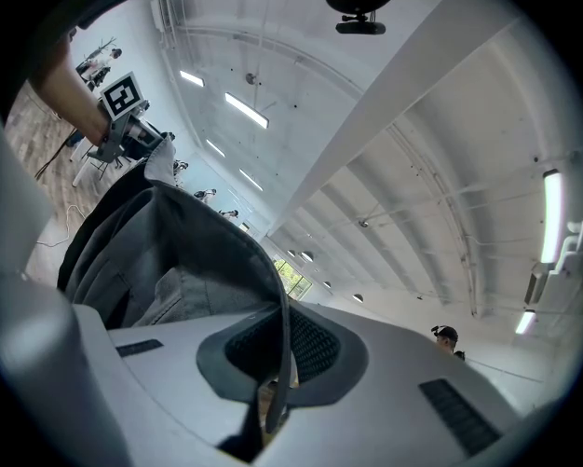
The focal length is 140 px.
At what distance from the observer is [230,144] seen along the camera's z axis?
5.13 m

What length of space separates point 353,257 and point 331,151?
540.2 cm

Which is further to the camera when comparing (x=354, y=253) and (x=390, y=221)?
(x=354, y=253)

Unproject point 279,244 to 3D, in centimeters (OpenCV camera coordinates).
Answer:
(-64.4, 62.1, 771.8)

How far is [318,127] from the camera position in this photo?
234.0 centimetres

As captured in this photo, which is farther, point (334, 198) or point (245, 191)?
point (245, 191)

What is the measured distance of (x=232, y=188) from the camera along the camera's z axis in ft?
20.49

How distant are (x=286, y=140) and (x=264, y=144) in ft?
3.43

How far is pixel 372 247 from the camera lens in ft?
14.29

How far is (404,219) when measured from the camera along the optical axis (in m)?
2.52

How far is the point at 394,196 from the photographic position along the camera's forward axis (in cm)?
234.0

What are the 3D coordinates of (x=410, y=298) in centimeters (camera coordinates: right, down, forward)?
(470.2, 259.9, 429.1)

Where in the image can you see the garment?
(160,255)

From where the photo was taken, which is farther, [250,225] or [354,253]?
[250,225]

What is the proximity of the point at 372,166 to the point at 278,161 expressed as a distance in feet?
9.69

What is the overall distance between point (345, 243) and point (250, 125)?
17.430 feet

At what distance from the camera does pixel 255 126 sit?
336.2 centimetres

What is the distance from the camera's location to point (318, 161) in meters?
1.21
